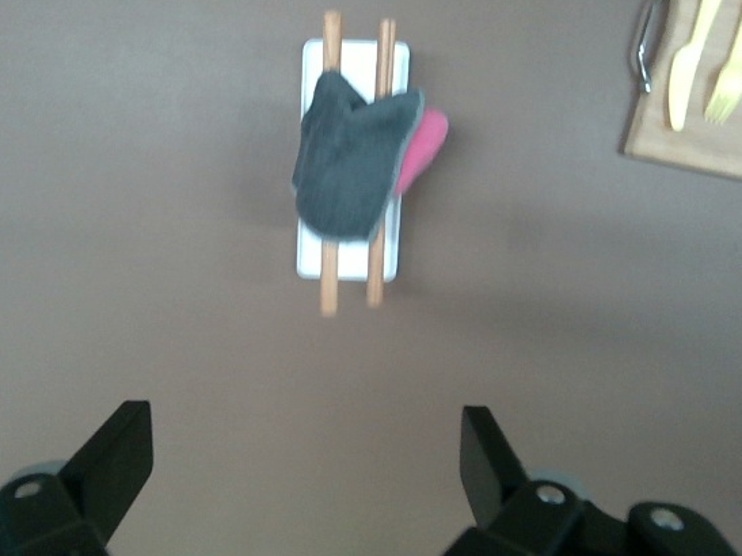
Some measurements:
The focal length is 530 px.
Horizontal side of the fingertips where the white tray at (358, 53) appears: right
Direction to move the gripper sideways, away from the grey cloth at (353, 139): left.
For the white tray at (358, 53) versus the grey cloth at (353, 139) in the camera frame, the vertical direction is up.
